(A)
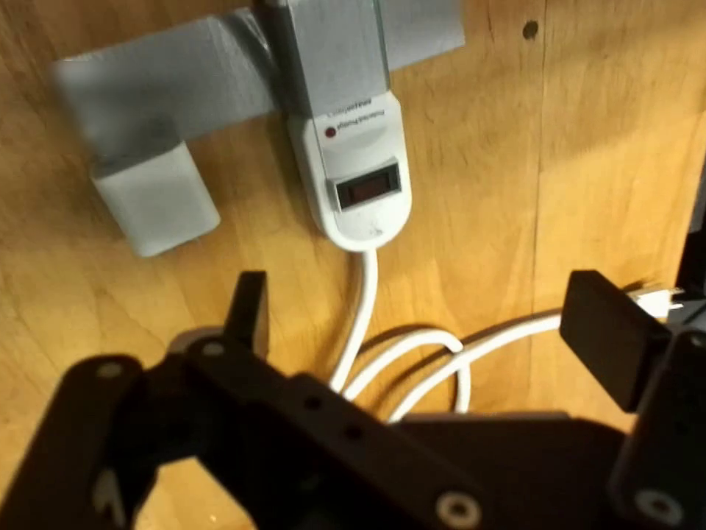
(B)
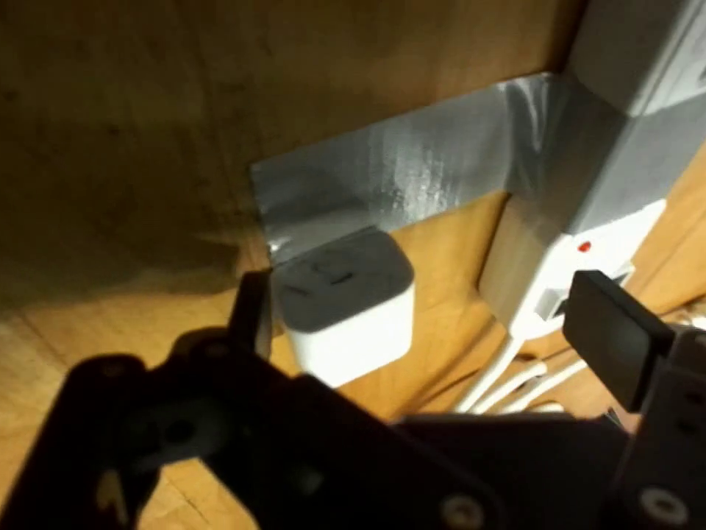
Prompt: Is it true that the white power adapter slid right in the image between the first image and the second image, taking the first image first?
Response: yes

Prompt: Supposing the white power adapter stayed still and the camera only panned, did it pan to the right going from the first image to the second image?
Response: no

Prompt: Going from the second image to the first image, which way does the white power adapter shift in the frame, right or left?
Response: left

